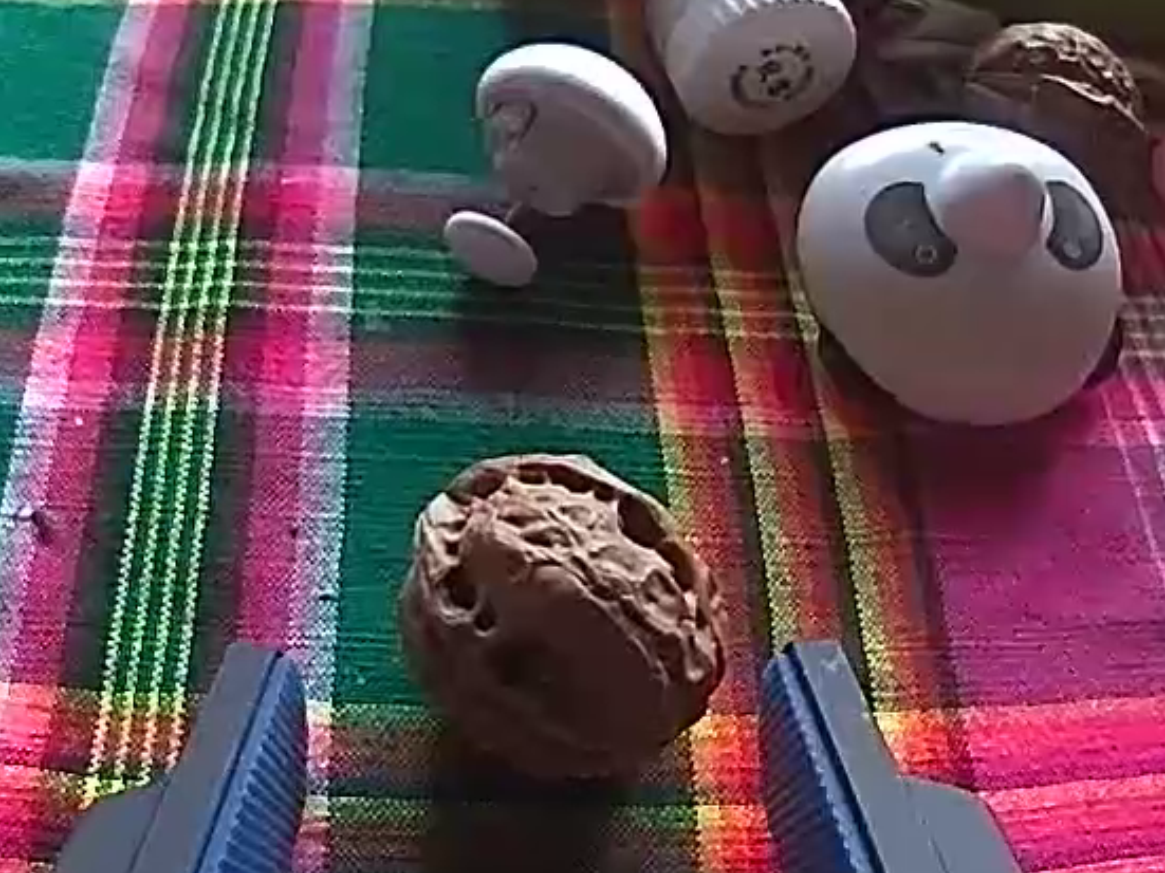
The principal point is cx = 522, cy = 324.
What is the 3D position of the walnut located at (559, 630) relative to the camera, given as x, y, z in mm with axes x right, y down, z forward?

[2, 24, 111]

